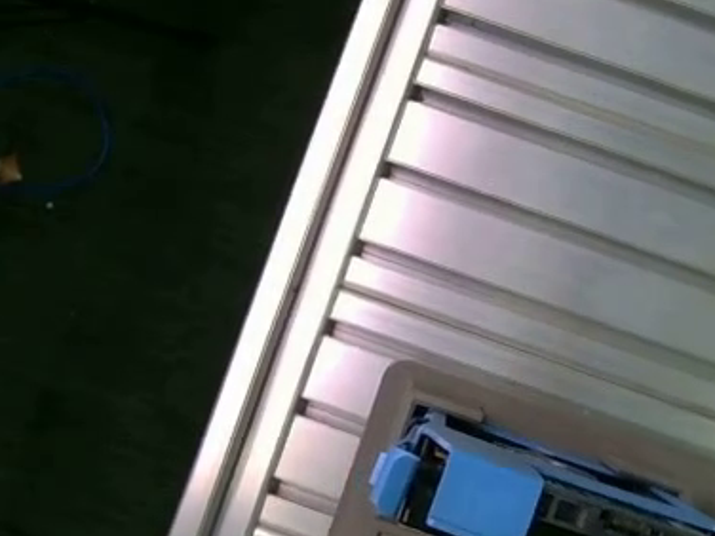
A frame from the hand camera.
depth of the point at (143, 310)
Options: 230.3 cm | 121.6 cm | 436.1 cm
121.6 cm
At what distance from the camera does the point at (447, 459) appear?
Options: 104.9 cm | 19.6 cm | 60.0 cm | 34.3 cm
19.6 cm
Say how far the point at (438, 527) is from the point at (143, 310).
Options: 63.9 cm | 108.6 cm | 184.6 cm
108.6 cm
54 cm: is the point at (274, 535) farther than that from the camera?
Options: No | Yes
No
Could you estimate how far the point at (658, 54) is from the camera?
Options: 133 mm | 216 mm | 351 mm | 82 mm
351 mm
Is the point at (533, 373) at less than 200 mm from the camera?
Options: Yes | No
No
